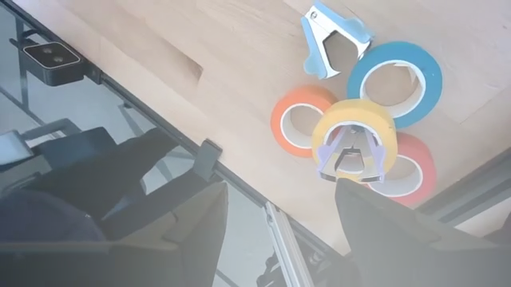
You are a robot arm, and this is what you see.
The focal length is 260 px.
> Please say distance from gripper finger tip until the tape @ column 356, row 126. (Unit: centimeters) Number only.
10.6
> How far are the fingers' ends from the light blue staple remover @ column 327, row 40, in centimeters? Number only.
15.2
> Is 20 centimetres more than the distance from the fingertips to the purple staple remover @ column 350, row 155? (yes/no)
Yes.
